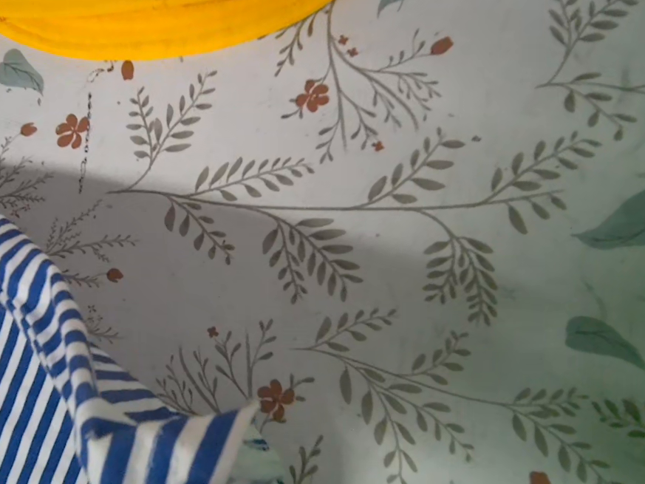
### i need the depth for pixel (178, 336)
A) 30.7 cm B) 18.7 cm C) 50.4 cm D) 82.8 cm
B)

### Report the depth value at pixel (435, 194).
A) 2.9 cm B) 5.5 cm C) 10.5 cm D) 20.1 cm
D)

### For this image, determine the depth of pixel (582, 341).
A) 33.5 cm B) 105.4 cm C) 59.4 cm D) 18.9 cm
D)

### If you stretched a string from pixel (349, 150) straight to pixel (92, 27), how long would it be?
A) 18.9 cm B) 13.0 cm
B)

